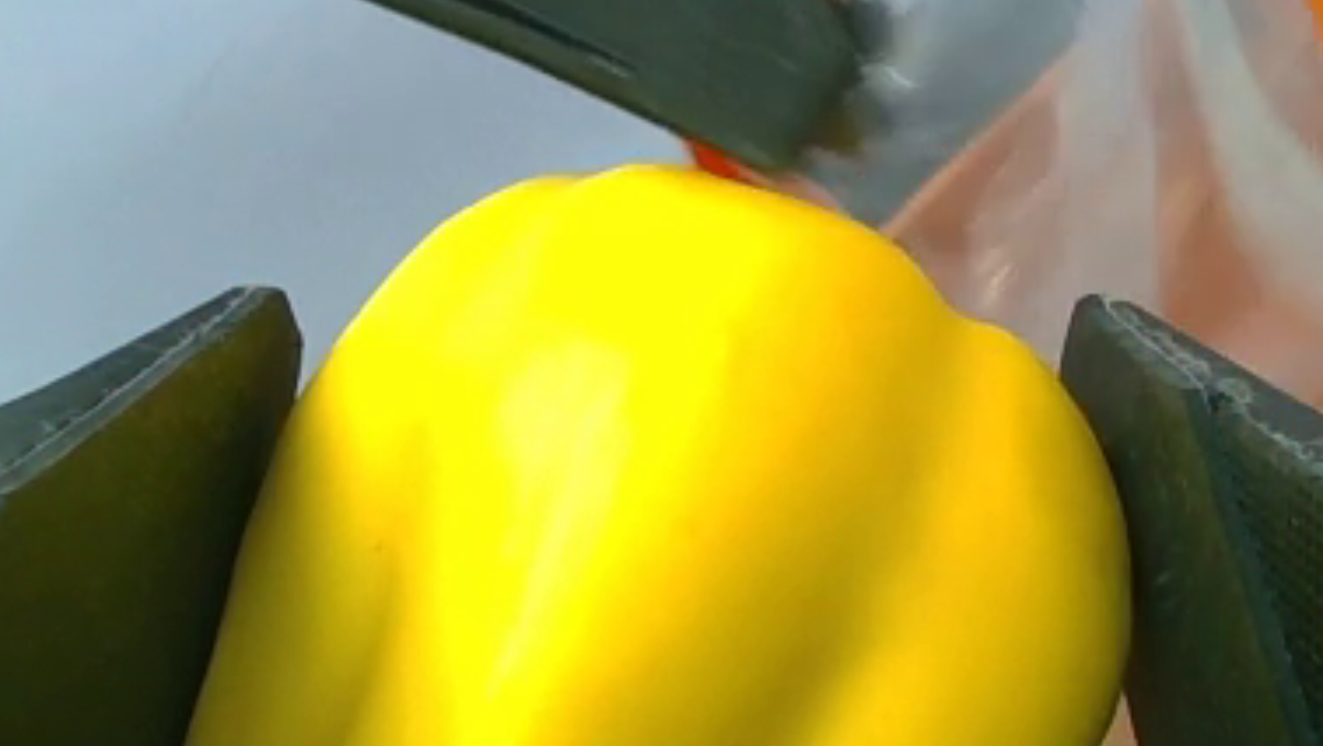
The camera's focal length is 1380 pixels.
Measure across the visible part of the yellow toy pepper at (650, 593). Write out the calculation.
True size ≈ 7.1 cm
Edge pixels: (232, 593), (1125, 593)
Size in pixels = 1125 - 232 = 893 px
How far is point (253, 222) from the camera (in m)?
0.780
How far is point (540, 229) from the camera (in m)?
0.111
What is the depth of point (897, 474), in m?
0.101
